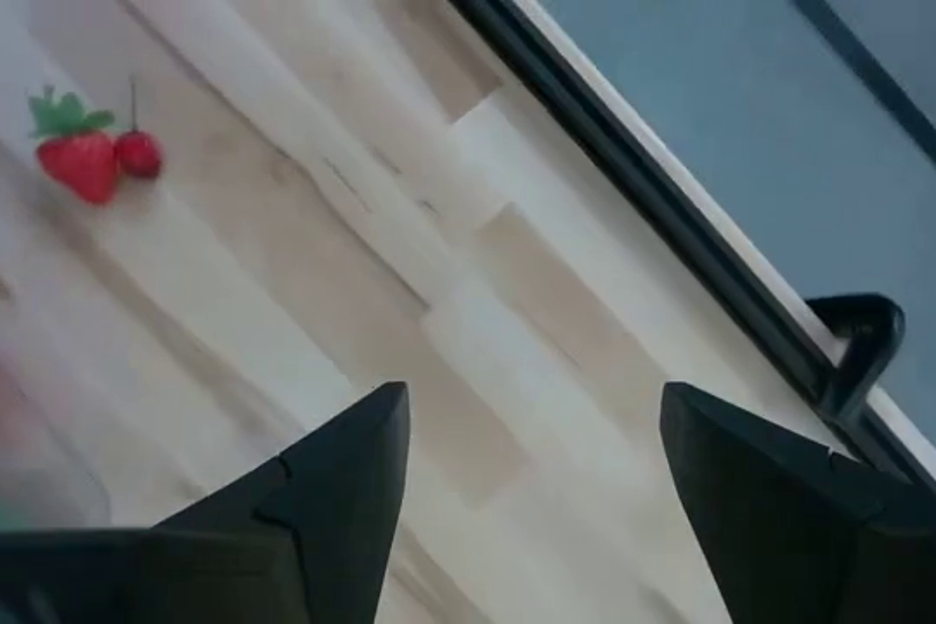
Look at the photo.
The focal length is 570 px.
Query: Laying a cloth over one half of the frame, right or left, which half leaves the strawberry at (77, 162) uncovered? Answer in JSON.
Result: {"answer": "right"}
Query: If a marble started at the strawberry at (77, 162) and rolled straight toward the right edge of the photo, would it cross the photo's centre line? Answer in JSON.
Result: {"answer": "yes"}
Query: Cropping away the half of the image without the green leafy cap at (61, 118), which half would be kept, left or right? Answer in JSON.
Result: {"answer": "left"}
